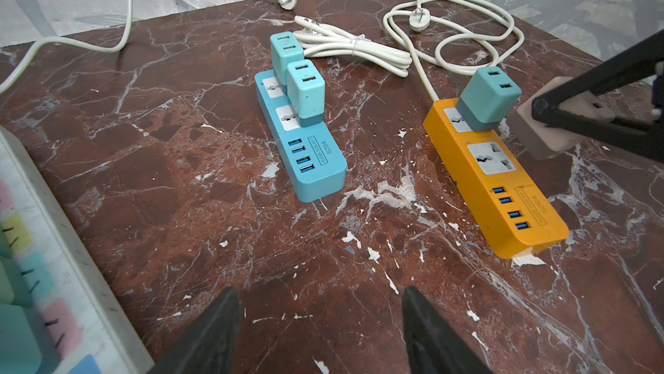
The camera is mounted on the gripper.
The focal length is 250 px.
Input: How far do I need to slide sideways to line up with the free socket located at [490, 159] (cm)?
Output: right: 16.6 cm
Input: Is it an upward or downward move in the gripper's image to point at the pale pink plug located at [524, 134]?
Output: up
Input: Fingertips: closer than 11 cm to the orange power strip located at [494, 185]?
Output: no
Input: I need to line up with the pale pink plug located at [524, 134]. How far sideways (cm)?
Output: right: 16.4 cm
Input: How far would my fingertips travel in a straight line to get to the shorter blue power strip located at [305, 155] (cm)?
Output: 14.5 cm
